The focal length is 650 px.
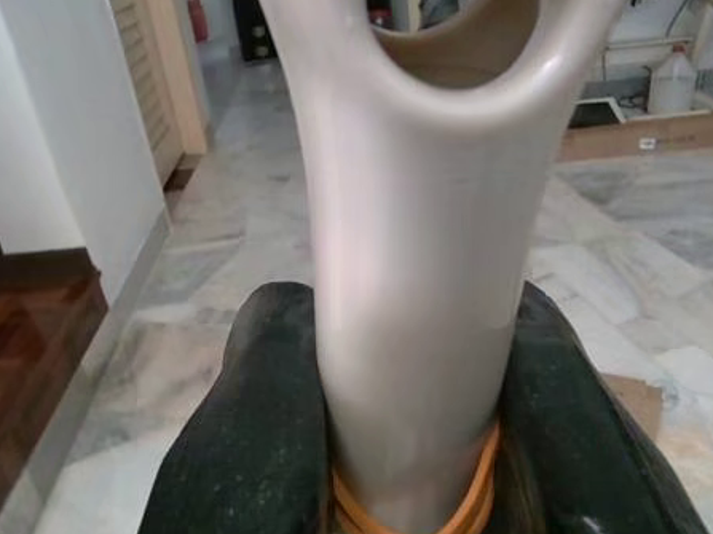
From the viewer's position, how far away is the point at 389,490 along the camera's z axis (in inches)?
2.73

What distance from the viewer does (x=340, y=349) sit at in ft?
0.21

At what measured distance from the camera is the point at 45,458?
109.6 centimetres

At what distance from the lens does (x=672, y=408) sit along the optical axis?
1.13 meters

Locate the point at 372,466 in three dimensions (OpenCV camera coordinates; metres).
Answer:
(0.002, 0.021, 0.068)

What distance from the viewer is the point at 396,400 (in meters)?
0.06

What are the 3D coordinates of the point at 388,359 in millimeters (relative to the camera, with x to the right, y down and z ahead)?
(3, 9, 62)

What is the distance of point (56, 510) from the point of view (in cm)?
105.5

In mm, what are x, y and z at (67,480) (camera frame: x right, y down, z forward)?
(-497, 368, 1112)

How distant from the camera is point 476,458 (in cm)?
7.0

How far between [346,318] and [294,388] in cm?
1.1

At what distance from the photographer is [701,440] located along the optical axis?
1.06 meters

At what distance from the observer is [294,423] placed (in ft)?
0.20

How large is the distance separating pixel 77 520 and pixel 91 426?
0.733ft
